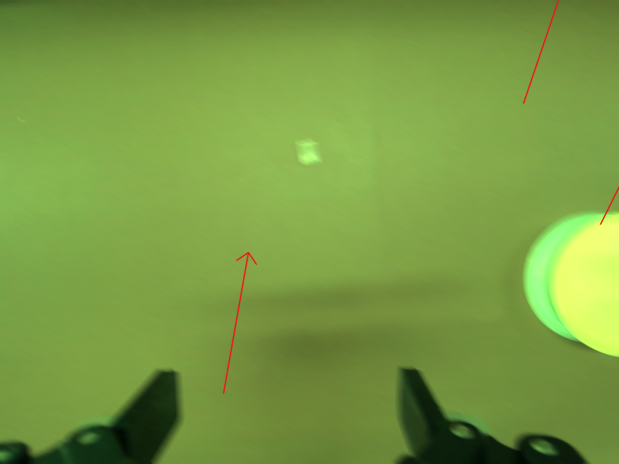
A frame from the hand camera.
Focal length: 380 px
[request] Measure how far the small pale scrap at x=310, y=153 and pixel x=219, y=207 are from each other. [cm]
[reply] 15.0 centimetres
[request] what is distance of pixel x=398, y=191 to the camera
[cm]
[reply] 51.9 centimetres
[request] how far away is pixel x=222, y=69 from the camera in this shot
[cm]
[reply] 51.7 centimetres
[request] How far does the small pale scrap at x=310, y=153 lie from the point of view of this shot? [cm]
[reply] 52.1 centimetres
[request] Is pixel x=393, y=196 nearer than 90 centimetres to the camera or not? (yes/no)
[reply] yes
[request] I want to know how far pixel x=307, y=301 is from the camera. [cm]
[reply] 54.0 centimetres
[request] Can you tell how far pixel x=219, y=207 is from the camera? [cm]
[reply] 53.5 centimetres
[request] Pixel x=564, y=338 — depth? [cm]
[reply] 52.5 centimetres
